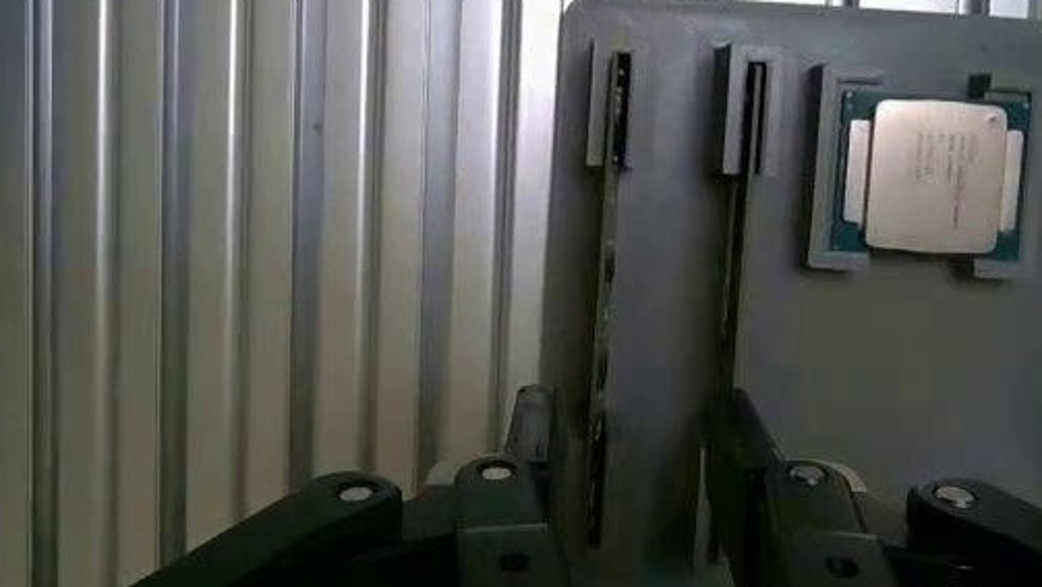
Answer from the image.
In this image, is the processor chip at [937, 152] narrower than 2cm? (yes/no)
no
Range to the processor chip at [937, 152], in cm?
22.5
